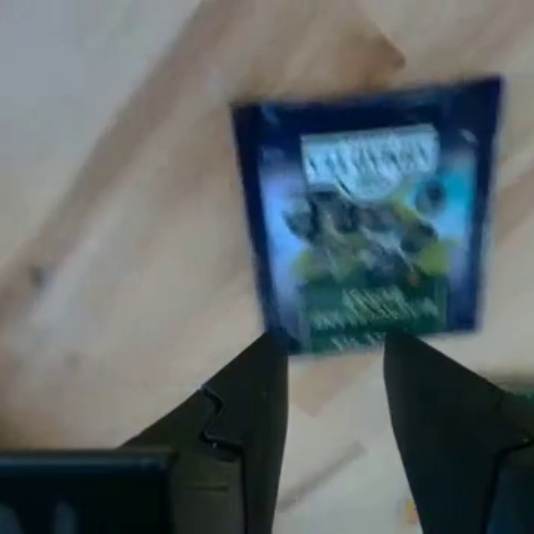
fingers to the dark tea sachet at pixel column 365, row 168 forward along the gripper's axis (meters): 0.026
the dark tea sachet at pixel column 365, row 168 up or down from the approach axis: up
